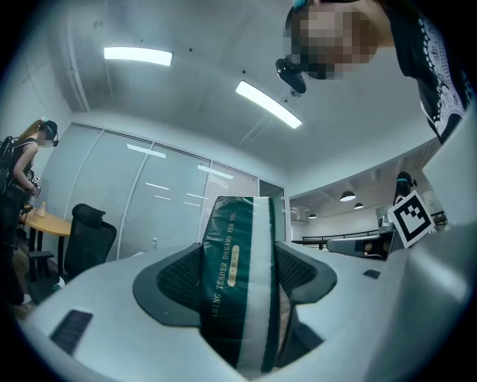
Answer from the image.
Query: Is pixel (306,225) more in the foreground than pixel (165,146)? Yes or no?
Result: No.
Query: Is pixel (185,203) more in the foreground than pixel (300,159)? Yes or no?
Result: Yes.
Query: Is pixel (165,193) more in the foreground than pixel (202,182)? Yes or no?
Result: Yes.
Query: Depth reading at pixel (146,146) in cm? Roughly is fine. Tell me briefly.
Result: 154 centimeters, roughly.
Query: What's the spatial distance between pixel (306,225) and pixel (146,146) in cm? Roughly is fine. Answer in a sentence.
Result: It's about 705 centimeters.
